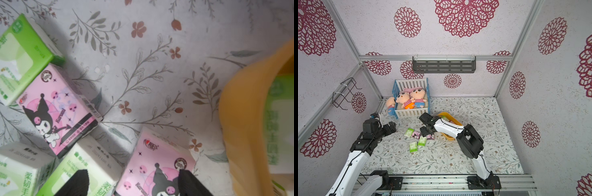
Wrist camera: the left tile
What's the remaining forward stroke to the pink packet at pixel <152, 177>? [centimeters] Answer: 2.0 cm
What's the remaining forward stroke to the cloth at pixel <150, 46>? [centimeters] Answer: 9.2 cm
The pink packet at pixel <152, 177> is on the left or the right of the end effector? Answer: right
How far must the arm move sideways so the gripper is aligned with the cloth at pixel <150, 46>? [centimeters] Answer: right by 1.8 cm
